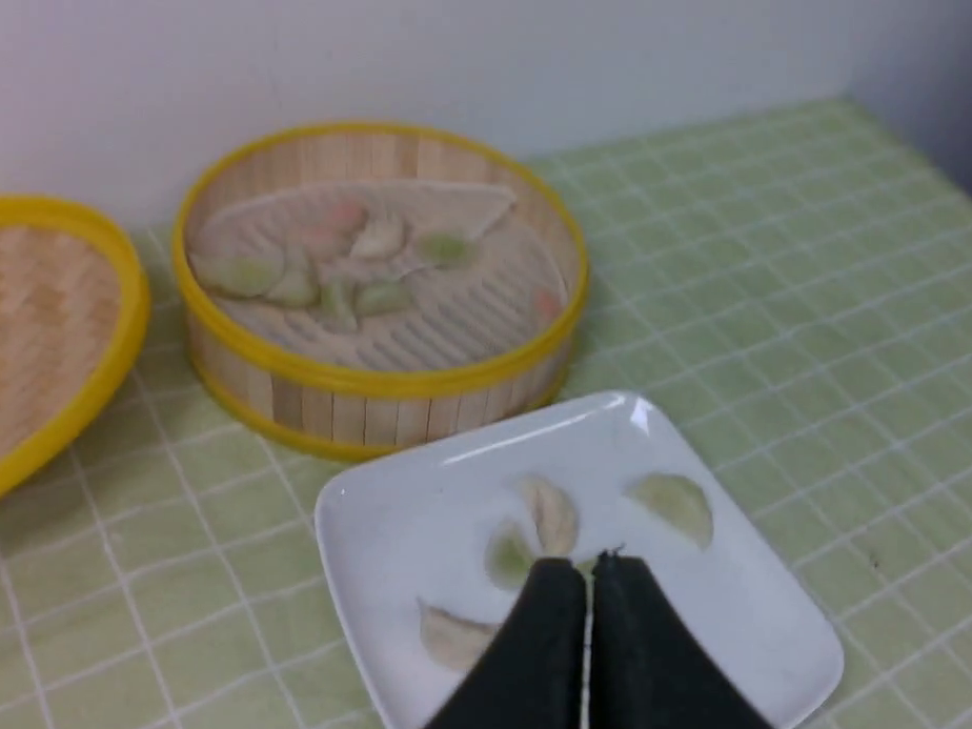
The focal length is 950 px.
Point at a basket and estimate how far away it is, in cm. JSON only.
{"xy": [368, 404], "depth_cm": 52.6}
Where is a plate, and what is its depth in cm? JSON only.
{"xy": [400, 526], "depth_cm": 52.8}
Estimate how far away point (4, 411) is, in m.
0.492
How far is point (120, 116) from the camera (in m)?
0.609
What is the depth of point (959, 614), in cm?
56.6
